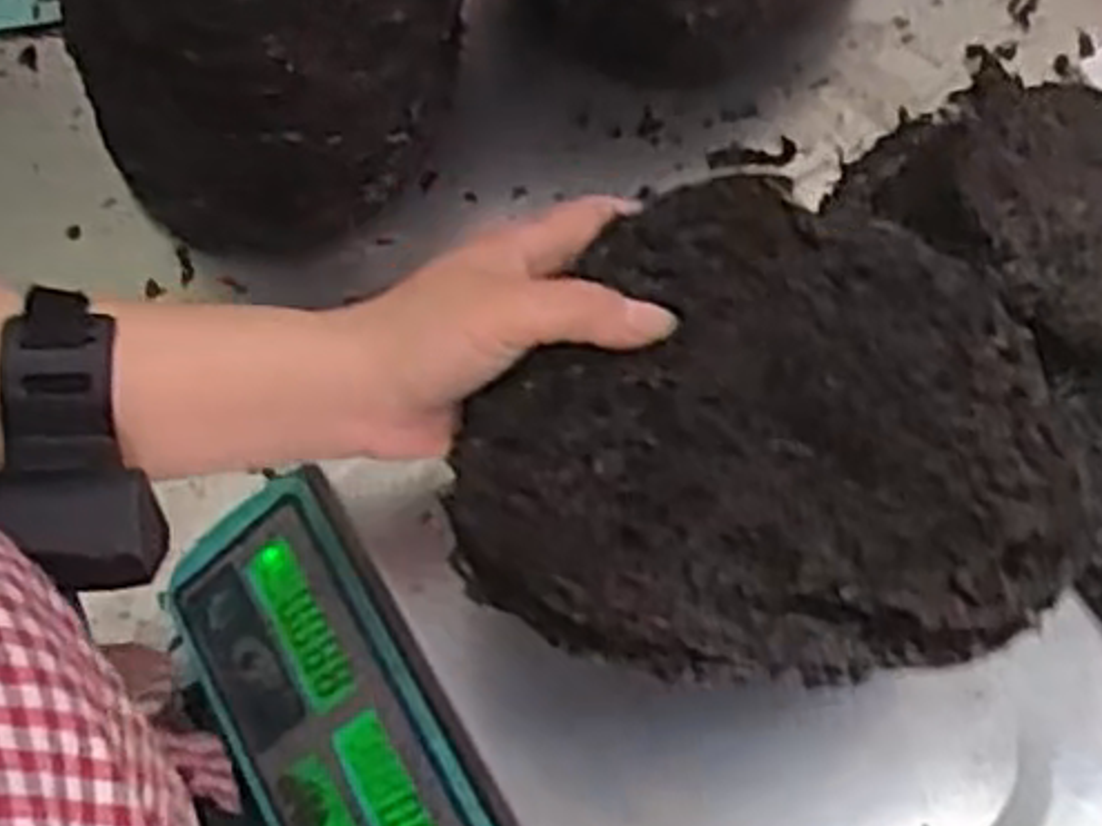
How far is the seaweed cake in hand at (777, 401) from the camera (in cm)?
45.4
